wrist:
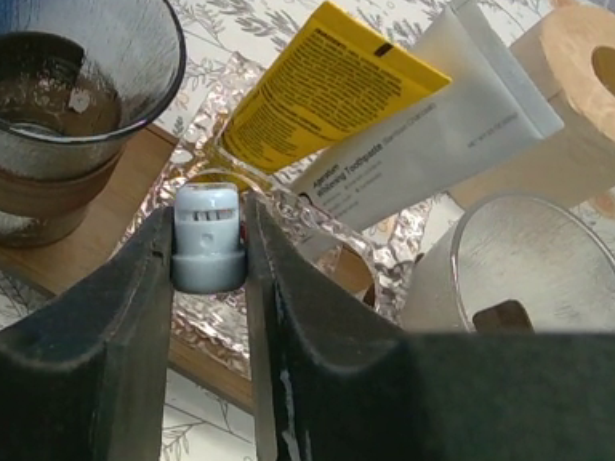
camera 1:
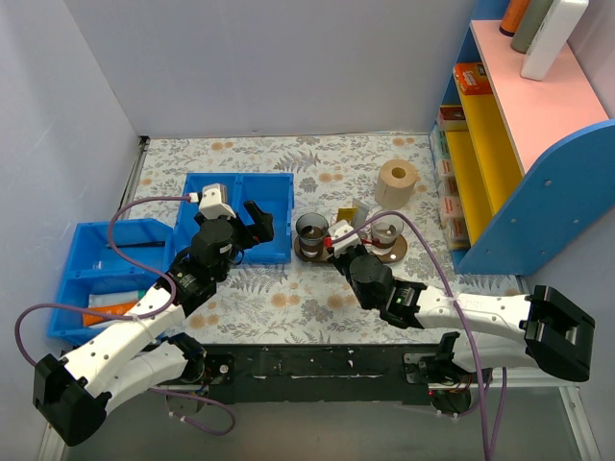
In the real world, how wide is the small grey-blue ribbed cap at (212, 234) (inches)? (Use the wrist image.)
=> 0.6 in
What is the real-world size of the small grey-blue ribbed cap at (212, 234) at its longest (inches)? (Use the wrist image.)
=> 0.9 in
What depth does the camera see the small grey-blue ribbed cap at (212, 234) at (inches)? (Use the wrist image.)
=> 5.1 in
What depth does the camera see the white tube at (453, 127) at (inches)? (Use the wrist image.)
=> 7.6 in
